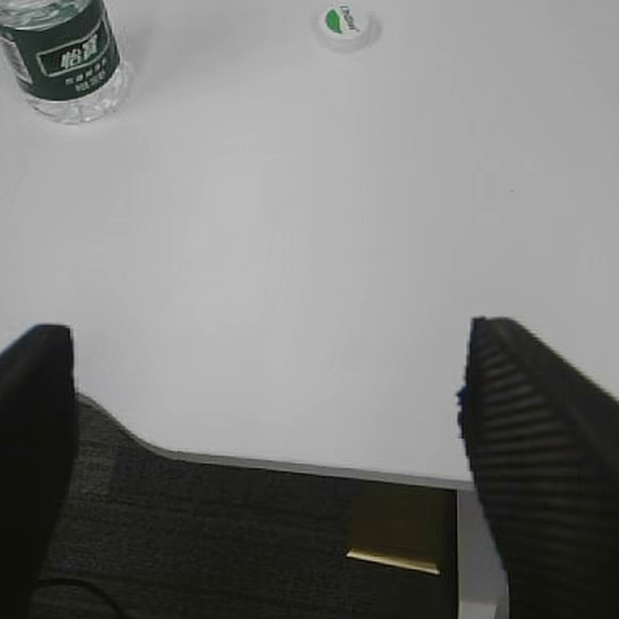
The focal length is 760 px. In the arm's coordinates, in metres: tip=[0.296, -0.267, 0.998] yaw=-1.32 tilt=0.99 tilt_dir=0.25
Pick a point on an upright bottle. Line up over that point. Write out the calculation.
Upright bottle: pixel (56, 28)
Where the gripper would land: (264, 576)
Gap right in the image ~ -0.100 m
Gap up in the image ~ 0.241 m
Image right, in the arm's axes = (cos(yaw), sin(yaw)) = (cos(-1.32), sin(-1.32)) = (0.248, -0.969)
Image up, in the arm's axes = (-sin(yaw), cos(yaw)) = (0.969, 0.248)
Move = gap right * image right + gap up * image up = -0.100 * (0.248, -0.969) + 0.241 * (0.969, 0.248) = (0.209, 0.157) m
Target = tip + move = (0.296, -0.267) + (0.209, 0.157) = (0.505, -0.110) m
Distance to move = sqrt(0.209**2 + 0.157**2) = 0.261 m
Lined up already (within 0.02 m)? 0.261 >= 0.02, so no
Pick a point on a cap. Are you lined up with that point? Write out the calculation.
Cap: pixel (346, 25)
Where the gripper would land: (264, 576)
Gap right in the image ~ 0.052 m
Gap up in the image ~ 0.300 m
Image right, in the arm's axes = (cos(yaw), sin(yaw)) = (cos(-1.32), sin(-1.32)) = (0.248, -0.969)
Image up, in the arm's axes = (-sin(yaw), cos(yaw)) = (0.969, 0.248)
Move = gap right * image right + gap up * image up = 0.052 * (0.248, -0.969) + 0.300 * (0.969, 0.248) = (0.304, 0.024) m
Target = tip + move = (0.296, -0.267) + (0.304, 0.024) = (0.600, -0.243) m
Distance to move = sqrt(0.304**2 + 0.024**2) = 0.305 m
Lined up (within 0.02 m)? 0.305 >= 0.02, so no
